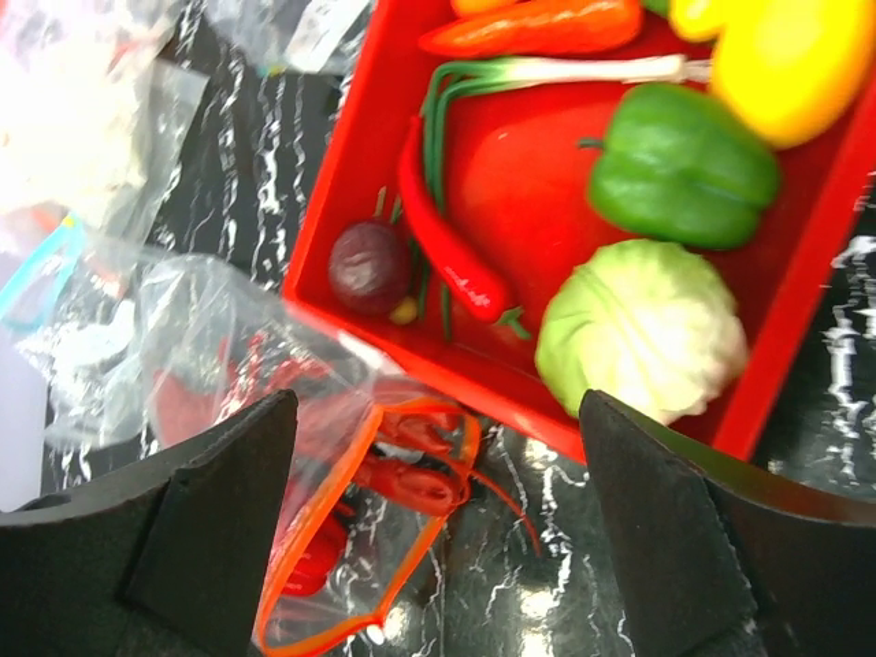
Q1. For the slowest grab of the green pepper at (682, 174), should the gripper parked at the right or left edge of the picture be used?
A1. left

Q2. Left or right: which direction should I push the green pepper at (682, 174) to widen its gap from the photo's centre line?
A2. right

